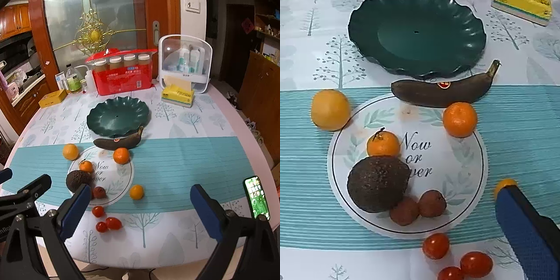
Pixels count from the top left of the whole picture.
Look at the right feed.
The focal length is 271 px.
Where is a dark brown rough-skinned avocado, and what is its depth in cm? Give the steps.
Location: (378, 184)
Edges: (346, 184), (408, 184)
Span in the image = 408 - 346 = 62 px
True span: about 6.3 cm
Distance from the camera = focal length * true span / span in the image = 271 * 6.3 / 62 = 27.5 cm
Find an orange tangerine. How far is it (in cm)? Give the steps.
Location: (459, 118)
Edges: (460, 102), (460, 138)
Span in the image = 138 - 102 = 36 px
True span: about 4.6 cm
Distance from the camera = focal length * true span / span in the image = 271 * 4.6 / 36 = 34.6 cm
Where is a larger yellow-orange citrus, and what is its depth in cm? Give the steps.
Location: (330, 109)
Edges: (331, 89), (331, 131)
Span in the image = 131 - 89 = 42 px
True span: about 5.3 cm
Distance from the camera = focal length * true span / span in the image = 271 * 5.3 / 42 = 34.2 cm
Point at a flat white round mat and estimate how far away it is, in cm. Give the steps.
Location: (466, 166)
Edges: (329, 145), (482, 195)
Span in the image = sqrt((482 - 329)^2 + (195 - 145)^2) = 161 px
True span: about 20.2 cm
Distance from the camera = focal length * true span / span in the image = 271 * 20.2 / 161 = 34.0 cm
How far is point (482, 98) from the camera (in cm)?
38.5
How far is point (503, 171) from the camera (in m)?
0.318
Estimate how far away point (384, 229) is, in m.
0.281
